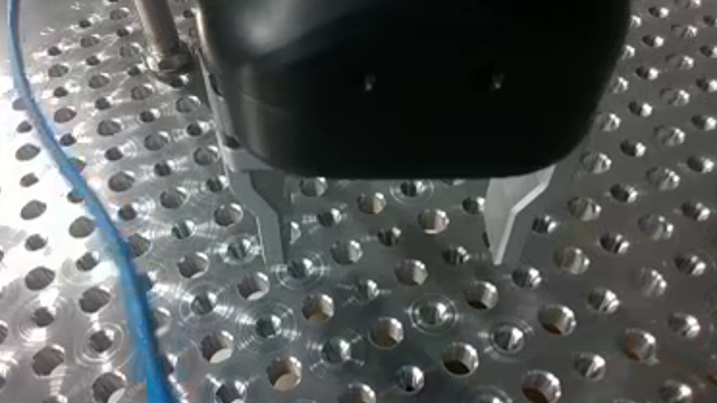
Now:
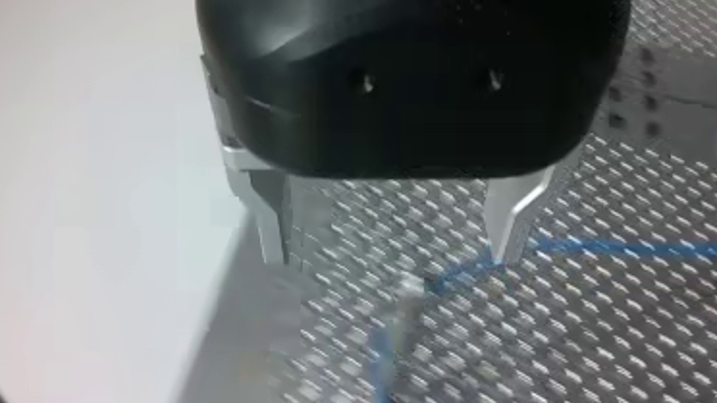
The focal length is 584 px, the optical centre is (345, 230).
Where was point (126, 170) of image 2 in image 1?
out of view
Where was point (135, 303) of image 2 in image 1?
out of view
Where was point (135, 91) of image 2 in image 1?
out of view
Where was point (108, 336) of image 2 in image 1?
out of view
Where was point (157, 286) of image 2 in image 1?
out of view
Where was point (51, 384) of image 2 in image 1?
out of view
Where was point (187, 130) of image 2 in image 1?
out of view
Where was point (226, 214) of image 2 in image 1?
out of view
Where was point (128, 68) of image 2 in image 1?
out of view
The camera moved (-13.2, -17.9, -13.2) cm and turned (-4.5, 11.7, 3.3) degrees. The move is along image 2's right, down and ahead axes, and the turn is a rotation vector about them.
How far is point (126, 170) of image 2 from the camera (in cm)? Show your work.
Match in image 1: out of view, so can't triangulate
Depth by eye ≈ 41.6 cm
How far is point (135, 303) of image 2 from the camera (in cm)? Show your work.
Match in image 1: out of view, so can't triangulate
Depth by eye ≈ 36.3 cm
